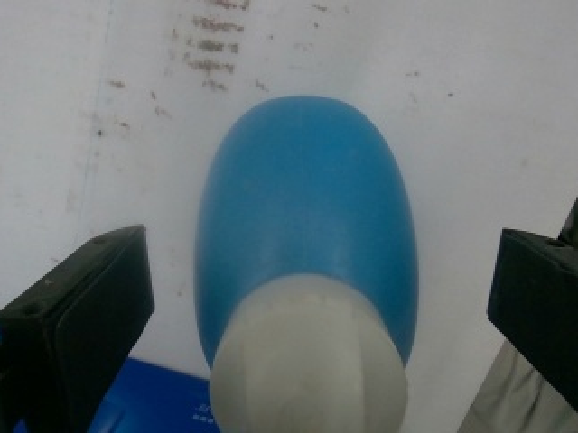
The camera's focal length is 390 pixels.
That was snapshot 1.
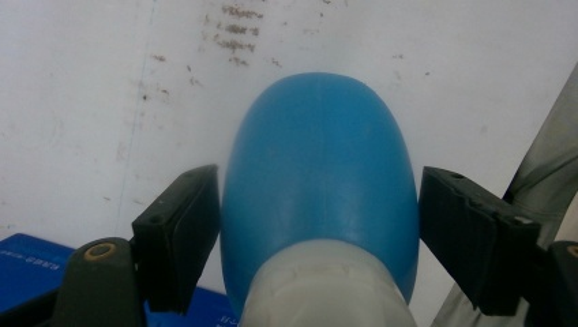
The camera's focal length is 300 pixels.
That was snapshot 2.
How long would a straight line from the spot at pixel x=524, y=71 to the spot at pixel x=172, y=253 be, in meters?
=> 0.256
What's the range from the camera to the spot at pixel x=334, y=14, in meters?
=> 0.204
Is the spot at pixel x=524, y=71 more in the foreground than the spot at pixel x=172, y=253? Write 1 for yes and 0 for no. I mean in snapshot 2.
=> 0
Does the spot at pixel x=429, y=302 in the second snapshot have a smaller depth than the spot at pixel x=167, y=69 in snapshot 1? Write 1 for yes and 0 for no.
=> 0
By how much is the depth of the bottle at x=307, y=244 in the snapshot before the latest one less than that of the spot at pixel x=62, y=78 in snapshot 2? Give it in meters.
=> 0.147
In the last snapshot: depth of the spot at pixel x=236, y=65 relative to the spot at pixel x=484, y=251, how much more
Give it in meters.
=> 0.145
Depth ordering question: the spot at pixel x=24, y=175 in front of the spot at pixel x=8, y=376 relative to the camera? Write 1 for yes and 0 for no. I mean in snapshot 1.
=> 0
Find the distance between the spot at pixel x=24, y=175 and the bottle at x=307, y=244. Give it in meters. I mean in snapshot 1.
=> 0.244
